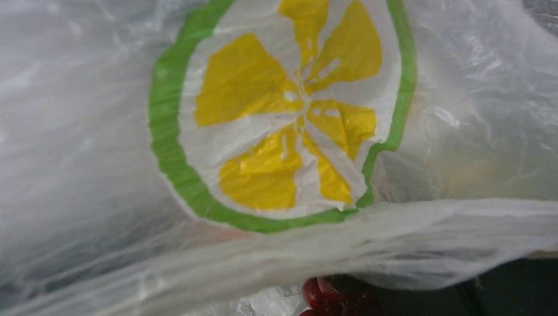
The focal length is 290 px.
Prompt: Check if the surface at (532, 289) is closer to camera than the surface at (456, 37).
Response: yes

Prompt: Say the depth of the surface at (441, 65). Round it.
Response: around 18 centimetres

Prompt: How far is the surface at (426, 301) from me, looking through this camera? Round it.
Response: around 8 centimetres

